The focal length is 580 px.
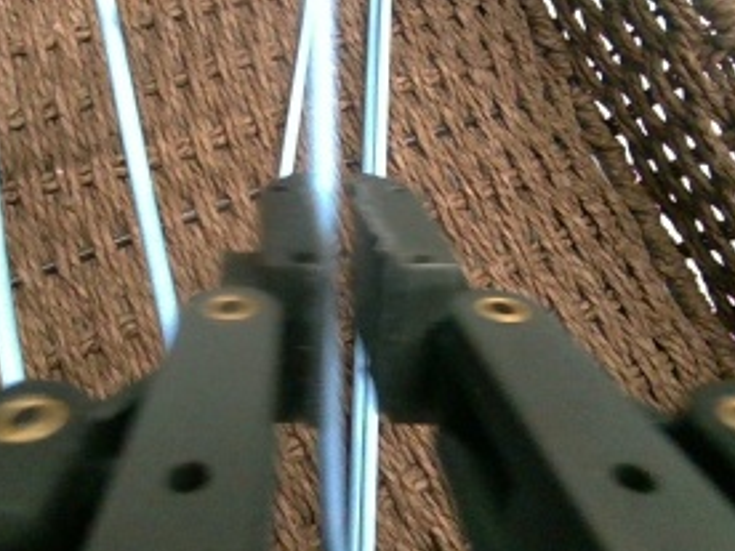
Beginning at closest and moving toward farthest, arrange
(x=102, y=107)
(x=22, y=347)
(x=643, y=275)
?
(x=22, y=347) < (x=102, y=107) < (x=643, y=275)

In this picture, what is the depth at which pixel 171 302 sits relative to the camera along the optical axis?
16.9 centimetres

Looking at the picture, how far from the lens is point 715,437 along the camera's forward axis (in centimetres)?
6.6

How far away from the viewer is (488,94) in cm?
22.4

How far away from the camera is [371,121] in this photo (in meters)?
0.20

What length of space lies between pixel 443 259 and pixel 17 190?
5.60 inches

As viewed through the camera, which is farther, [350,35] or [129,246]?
[350,35]

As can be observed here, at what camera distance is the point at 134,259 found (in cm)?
16.9

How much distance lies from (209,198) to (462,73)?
4.27 inches

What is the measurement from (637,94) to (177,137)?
0.523 feet

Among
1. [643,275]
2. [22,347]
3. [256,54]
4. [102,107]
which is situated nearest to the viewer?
[22,347]

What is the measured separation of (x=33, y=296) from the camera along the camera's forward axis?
15.8 cm

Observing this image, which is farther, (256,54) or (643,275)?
(643,275)

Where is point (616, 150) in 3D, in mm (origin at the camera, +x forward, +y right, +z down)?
(228, 92, -47)

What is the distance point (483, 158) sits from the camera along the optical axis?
215 millimetres

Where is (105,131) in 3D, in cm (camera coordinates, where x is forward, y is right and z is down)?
(17.7, -8.4, -4.6)

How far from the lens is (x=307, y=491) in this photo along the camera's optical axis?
0.549 ft

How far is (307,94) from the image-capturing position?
0.657 ft

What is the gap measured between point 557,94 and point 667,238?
0.07 metres

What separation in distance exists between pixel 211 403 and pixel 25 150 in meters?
0.15

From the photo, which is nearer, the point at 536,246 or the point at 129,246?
the point at 129,246

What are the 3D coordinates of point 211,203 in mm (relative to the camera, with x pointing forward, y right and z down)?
(180, -50, -23)

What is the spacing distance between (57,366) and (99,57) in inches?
4.06
